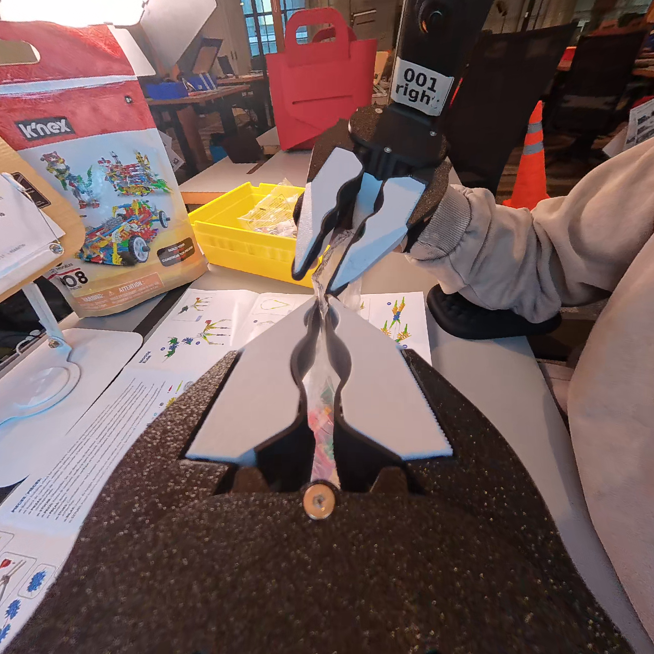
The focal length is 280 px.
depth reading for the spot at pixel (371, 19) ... 155 inches
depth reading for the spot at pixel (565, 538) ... 9 inches
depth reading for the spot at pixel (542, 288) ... 14 inches
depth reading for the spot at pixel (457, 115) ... 42 inches
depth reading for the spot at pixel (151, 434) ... 3 inches
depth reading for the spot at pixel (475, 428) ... 3 inches
